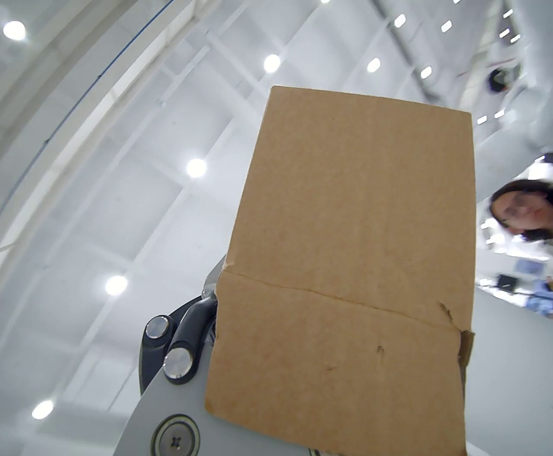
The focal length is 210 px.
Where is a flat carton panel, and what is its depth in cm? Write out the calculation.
Location: (354, 259)
Edges: (225, 261), (473, 288)
Size in the image = √((473 − 225)² + (288 − 261)²) = 249 px
True size ≈ 6.6 cm
Depth = focal length × true size / size in the image = 210 × 6.6 / 249 = 5.6 cm
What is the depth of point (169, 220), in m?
3.497
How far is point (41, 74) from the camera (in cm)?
252.5
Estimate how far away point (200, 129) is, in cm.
341.2
